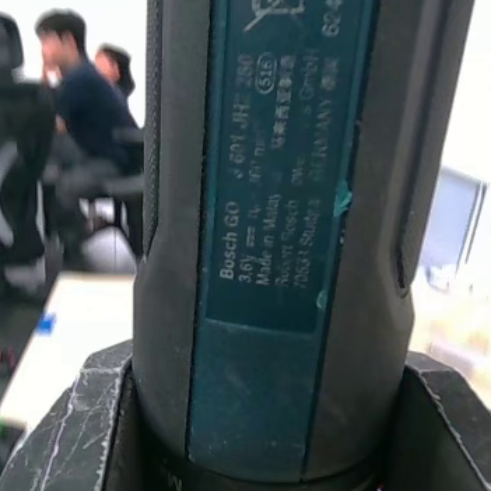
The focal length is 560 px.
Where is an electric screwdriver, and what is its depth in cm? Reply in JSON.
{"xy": [300, 77], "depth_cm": 5.6}
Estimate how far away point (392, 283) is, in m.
0.063
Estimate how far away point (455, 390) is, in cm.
7.0
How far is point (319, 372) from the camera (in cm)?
6.4
